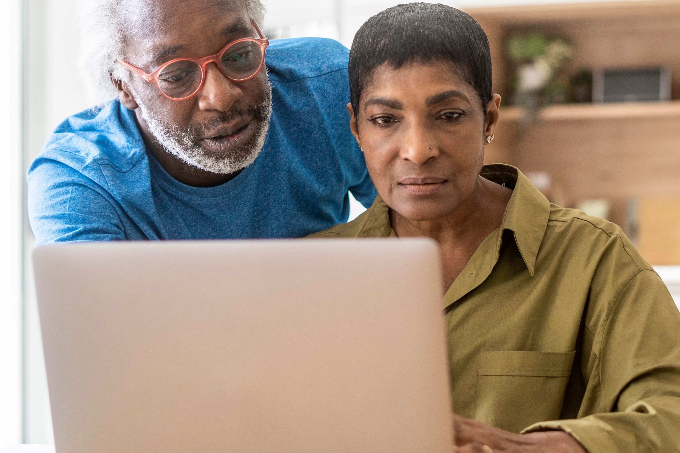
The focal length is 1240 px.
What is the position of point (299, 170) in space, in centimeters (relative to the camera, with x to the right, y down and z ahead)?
(-6, -9, 192)

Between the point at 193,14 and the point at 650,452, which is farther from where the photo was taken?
the point at 193,14

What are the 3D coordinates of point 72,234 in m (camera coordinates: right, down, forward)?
(-0.34, 0.01, 1.62)

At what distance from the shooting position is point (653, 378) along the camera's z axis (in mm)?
1287

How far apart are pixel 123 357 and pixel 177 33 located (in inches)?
27.5

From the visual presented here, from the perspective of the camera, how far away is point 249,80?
5.68 ft

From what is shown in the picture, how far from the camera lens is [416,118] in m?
1.41

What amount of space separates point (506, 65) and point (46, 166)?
3.23m

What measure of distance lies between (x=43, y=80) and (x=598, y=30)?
204 cm

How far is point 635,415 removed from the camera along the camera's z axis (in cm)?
121

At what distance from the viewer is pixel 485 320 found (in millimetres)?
1425

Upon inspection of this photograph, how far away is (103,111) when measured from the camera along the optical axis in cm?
189

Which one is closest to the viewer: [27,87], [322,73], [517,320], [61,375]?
[61,375]

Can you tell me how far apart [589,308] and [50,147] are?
829 mm

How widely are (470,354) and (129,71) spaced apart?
658 mm

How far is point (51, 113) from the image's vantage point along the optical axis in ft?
13.5

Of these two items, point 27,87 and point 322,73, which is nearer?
point 322,73

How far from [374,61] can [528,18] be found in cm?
326

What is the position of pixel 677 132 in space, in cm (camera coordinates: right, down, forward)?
(127, -35, 458)

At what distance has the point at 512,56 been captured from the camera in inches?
182

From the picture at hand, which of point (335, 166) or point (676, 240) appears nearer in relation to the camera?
point (335, 166)

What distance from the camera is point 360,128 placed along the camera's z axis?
1486mm

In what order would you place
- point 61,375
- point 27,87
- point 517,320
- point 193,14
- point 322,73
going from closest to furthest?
point 61,375
point 517,320
point 193,14
point 322,73
point 27,87
